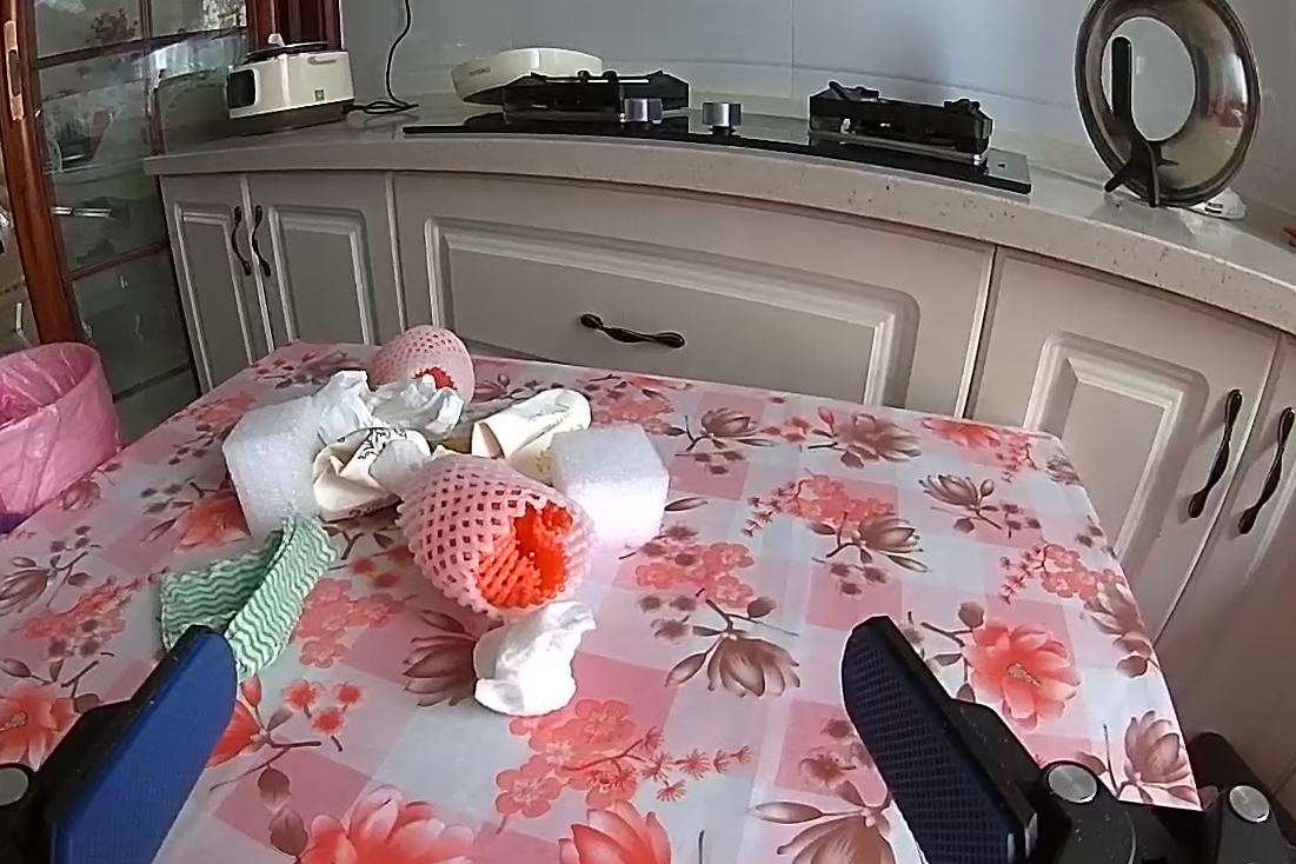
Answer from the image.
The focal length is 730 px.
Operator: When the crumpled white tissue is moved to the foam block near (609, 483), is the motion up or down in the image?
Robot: up
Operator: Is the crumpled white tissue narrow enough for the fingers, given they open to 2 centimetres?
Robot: No.
